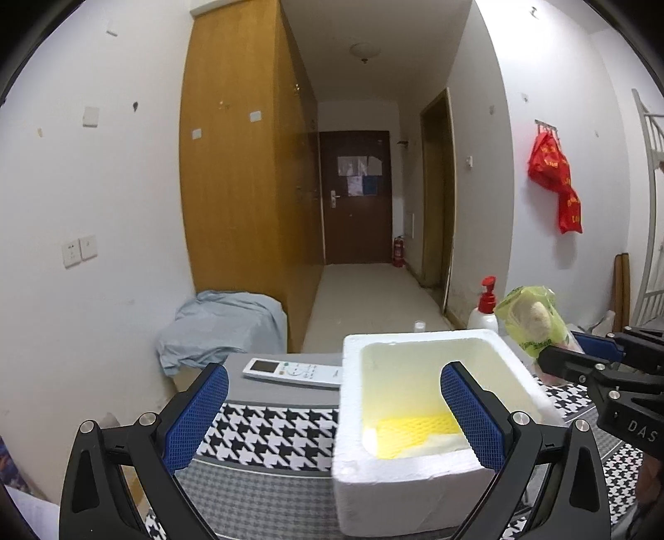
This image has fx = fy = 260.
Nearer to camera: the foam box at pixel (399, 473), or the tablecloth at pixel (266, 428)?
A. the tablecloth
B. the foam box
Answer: B
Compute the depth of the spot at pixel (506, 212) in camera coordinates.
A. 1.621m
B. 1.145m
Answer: B
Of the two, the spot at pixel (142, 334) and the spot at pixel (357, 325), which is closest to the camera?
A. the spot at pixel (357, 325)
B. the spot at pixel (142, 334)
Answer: B
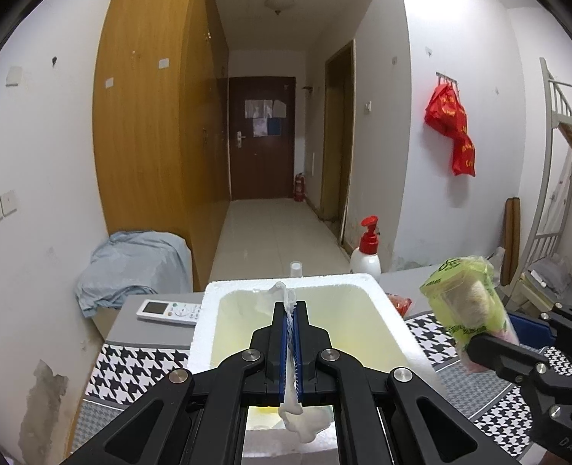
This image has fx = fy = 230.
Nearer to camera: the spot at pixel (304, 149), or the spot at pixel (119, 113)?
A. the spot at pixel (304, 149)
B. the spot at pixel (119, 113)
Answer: B
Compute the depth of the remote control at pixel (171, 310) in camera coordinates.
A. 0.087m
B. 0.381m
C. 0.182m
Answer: B
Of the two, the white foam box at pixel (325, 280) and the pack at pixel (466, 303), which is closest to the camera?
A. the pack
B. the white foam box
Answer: A
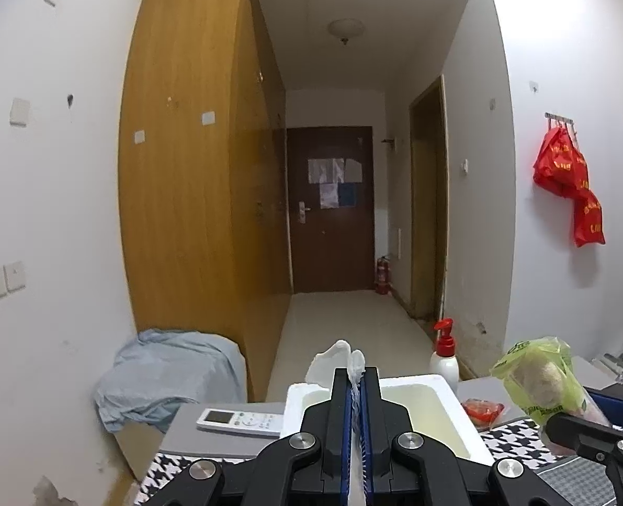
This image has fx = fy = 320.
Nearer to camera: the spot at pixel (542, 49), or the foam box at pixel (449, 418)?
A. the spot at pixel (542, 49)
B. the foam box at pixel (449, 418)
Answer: B
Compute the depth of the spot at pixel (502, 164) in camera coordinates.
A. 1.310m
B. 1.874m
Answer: A
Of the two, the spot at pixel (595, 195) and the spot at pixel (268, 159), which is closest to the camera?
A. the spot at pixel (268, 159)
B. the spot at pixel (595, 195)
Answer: B
